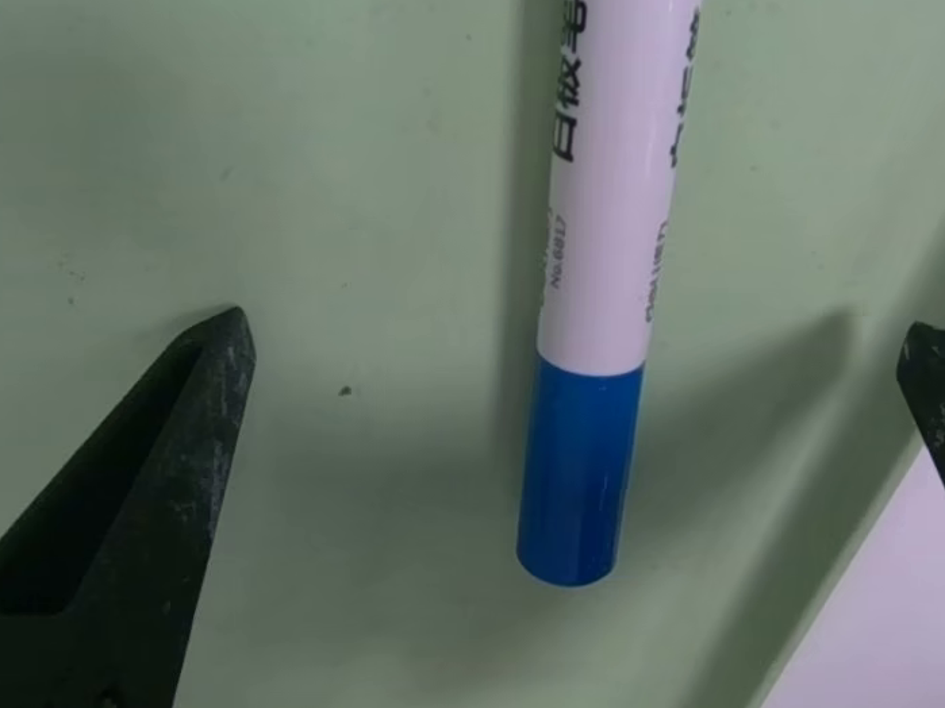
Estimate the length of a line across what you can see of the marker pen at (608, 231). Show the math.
True size ≈ 1.5 cm
Opposite edges: (548, 226), (664, 237)
Size in pixels = √((664 - 548)² + (237 - 226)²) = 117 px
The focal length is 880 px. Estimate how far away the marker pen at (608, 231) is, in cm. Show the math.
Depth = focal length × true size / size in pixels = 880 × 1.5 / 117 = 11.3 cm
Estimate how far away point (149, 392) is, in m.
0.099
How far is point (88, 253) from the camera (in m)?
0.118
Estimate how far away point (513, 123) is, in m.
0.115
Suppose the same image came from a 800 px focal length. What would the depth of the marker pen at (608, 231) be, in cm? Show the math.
Depth = focal length × true size / size in pixels = 800 × 1.5 / 117 = 10.3 cm
